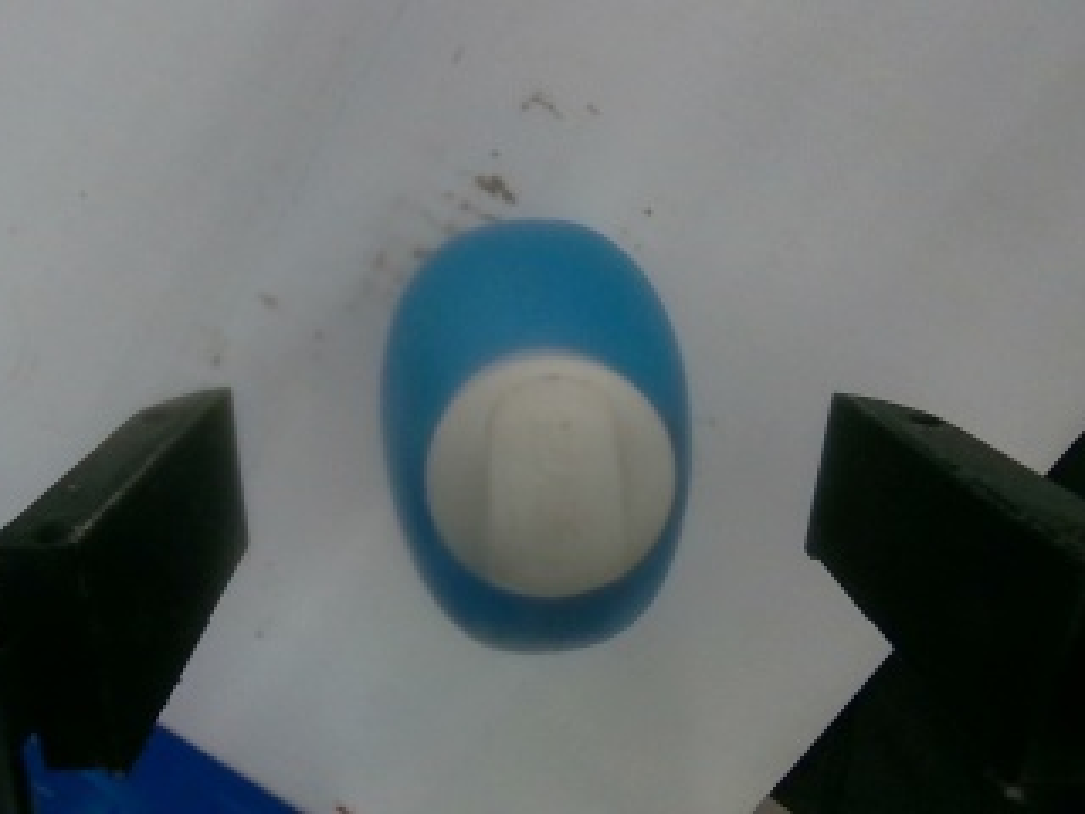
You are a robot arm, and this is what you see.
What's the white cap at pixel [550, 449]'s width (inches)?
Approximately 1.2in.
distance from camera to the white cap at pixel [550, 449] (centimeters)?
Approximately 8.8cm.
